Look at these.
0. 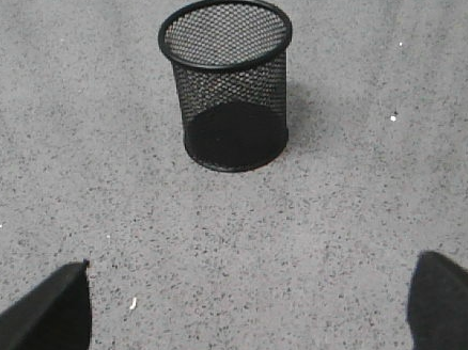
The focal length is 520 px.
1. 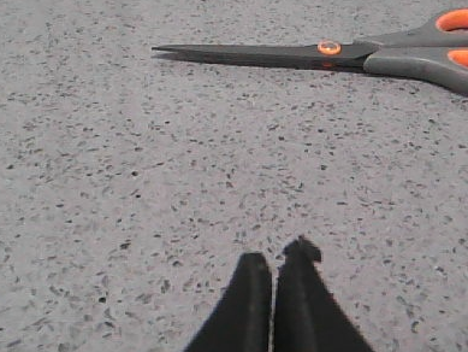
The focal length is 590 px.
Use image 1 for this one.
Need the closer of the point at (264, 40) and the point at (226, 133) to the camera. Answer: point at (226, 133)
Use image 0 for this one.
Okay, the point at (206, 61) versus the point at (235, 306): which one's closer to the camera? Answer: point at (235, 306)
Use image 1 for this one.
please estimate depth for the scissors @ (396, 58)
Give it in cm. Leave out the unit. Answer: 26.6
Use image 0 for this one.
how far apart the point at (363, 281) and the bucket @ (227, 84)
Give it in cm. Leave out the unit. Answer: 14.6
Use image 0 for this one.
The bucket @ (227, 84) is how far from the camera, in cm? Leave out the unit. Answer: 32.7
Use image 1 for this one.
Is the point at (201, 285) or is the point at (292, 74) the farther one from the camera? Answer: point at (292, 74)
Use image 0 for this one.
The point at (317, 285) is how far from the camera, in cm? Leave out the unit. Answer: 31.5
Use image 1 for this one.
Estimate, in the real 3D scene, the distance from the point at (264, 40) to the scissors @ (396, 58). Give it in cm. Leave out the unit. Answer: 6.7
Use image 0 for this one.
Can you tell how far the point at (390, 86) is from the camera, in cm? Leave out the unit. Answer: 44.5
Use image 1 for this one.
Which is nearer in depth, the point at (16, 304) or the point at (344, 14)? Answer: point at (16, 304)
